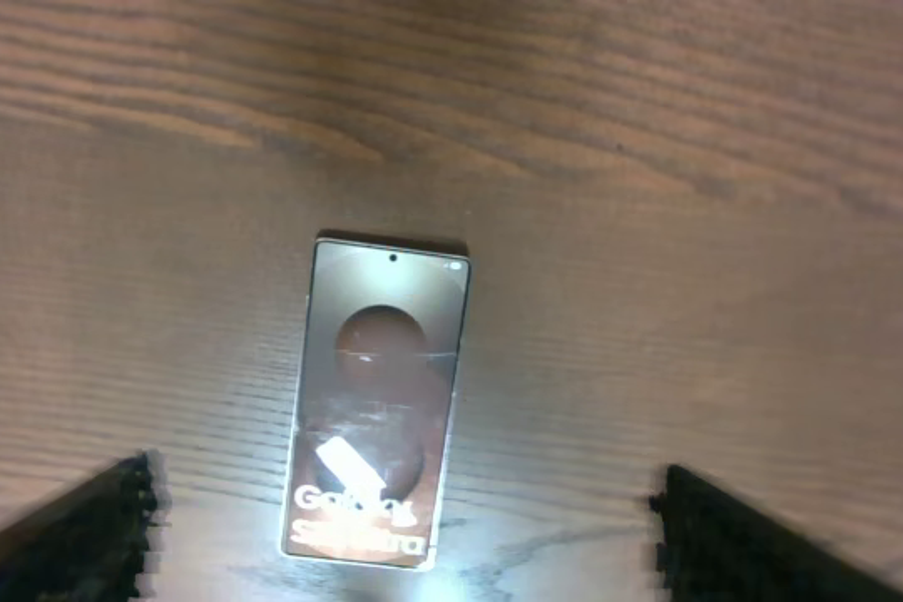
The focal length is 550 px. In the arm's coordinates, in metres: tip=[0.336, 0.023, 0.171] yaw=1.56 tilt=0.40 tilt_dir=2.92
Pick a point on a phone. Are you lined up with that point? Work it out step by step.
Phone: pixel (388, 291)
Spot straight below the gripper: (385, 345)
Error right in the image ~ 0.002 m
Error up in the image ~ 0.026 m
Image right, in the arm's axes = (cos(yaw), sin(yaw)) = (cos(1.56), sin(1.56)) = (0.011, 1.000)
Image up, in the arm's axes = (-sin(yaw), cos(yaw)) = (-1.000, 0.011)
Move = error right * image right + error up * image up = 0.002 * (0.011, 1.000) + 0.026 * (-1.000, 0.011) = (-0.026, 0.002) m
Goal = tip + move = (0.336, 0.023) + (-0.026, 0.002) = (0.310, 0.025) m
Distance to move = sqrt((-0.026)**2 + 0.002**2) = 0.026 m
Lined up (within 0.02 m)? 0.026 >= 0.02, so no
